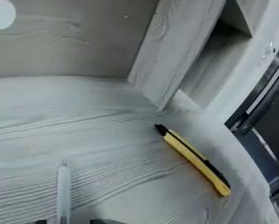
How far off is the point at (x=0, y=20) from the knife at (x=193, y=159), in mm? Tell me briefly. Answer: The distance is about 373 mm.
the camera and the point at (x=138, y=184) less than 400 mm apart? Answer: yep
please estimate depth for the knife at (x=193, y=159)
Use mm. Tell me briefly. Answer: Roughly 251 mm from the viewpoint.
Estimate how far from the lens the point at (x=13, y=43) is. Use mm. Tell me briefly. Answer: The camera is 186 mm from the point at (x=13, y=43).
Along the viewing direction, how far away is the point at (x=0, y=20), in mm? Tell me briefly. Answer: Roughly 154 mm from the viewpoint.
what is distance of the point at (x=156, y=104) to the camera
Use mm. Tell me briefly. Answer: Close to 358 mm.
